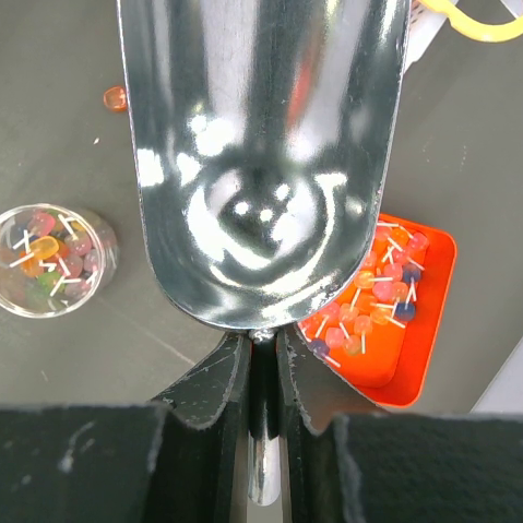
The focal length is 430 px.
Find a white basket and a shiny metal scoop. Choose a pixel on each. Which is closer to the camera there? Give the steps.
White basket: pixel (425, 22), depth: about 34.8 cm
Shiny metal scoop: pixel (262, 100), depth: about 10.7 cm
Depths: 10.7 < 34.8
Answer: shiny metal scoop
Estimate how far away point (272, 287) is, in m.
0.12
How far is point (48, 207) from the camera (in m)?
0.38
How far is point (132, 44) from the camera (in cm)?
10.2
